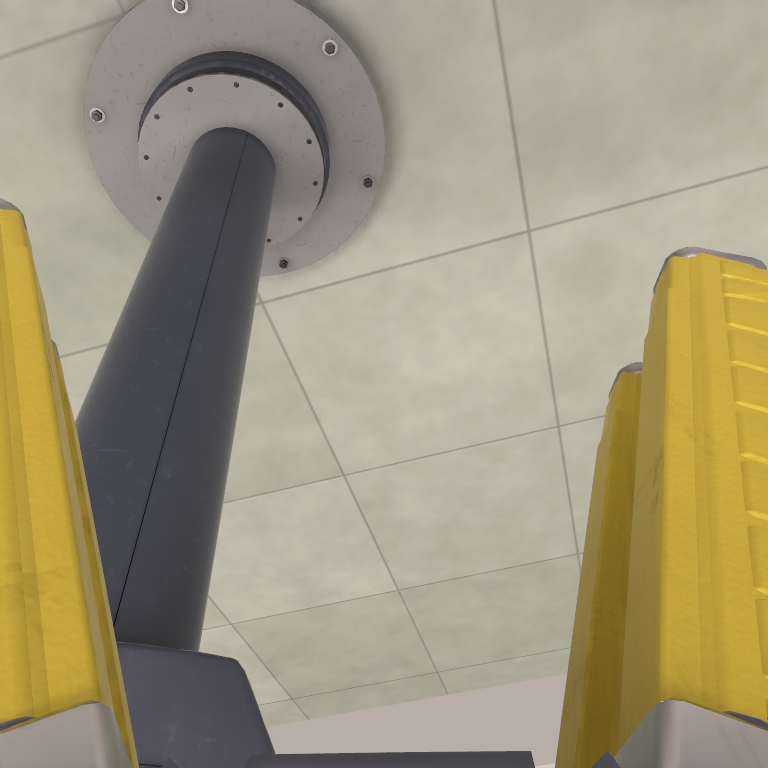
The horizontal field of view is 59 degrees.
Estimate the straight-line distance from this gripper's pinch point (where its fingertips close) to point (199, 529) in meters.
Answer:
0.46

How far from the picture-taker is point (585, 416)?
5.902 feet

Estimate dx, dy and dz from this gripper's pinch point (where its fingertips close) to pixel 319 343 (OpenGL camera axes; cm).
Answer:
(-14.5, 8.0, -145.2)

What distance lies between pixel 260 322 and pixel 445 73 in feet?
2.16

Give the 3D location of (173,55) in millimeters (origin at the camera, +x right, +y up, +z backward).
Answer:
(-352, 549, -1139)

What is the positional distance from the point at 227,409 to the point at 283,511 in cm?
135.6

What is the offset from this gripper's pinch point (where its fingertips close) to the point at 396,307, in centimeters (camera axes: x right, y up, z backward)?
(3.5, 15.8, -139.8)

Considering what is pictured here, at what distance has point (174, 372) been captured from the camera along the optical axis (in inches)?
25.52

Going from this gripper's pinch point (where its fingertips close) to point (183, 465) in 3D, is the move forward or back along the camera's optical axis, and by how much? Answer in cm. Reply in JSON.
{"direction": "forward", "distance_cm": 43.2}

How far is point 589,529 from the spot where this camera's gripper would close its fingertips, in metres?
0.07

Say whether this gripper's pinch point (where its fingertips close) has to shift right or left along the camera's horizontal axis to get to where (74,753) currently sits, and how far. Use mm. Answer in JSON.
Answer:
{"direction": "left", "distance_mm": 17}

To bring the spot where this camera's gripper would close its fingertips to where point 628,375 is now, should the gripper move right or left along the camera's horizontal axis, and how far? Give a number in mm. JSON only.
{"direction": "right", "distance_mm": 62}

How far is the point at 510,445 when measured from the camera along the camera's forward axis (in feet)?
6.09

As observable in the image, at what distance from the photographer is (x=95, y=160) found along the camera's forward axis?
4.087 feet

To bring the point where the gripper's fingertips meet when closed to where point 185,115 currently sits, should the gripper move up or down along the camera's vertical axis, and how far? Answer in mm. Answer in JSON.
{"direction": "up", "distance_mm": 423}

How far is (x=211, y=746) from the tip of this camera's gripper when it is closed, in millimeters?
336

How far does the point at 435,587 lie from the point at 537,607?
39.8 cm

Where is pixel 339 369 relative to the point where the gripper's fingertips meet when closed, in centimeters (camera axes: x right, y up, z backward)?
(-10.1, 2.0, -150.6)

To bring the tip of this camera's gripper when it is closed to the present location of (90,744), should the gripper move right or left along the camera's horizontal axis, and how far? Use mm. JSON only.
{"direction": "left", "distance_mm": 16}

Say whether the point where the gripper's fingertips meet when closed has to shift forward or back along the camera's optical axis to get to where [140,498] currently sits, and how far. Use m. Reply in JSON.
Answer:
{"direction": "forward", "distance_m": 0.385}
